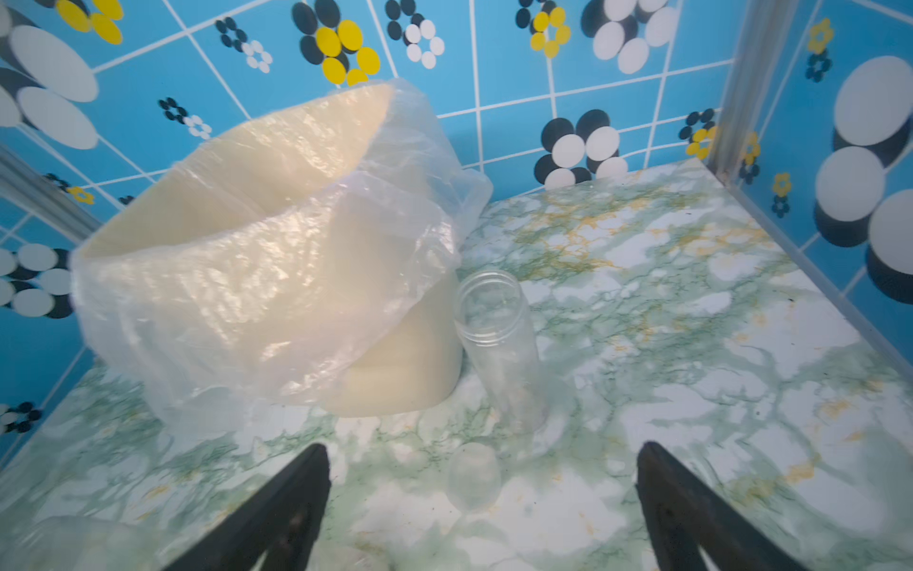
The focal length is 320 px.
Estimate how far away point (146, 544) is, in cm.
33.8
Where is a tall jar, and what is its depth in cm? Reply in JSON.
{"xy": [498, 346], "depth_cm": 21.4}
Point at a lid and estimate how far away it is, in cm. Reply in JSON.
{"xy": [473, 474], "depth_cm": 30.7}
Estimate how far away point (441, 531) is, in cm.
28.9
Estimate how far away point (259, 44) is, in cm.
45.1
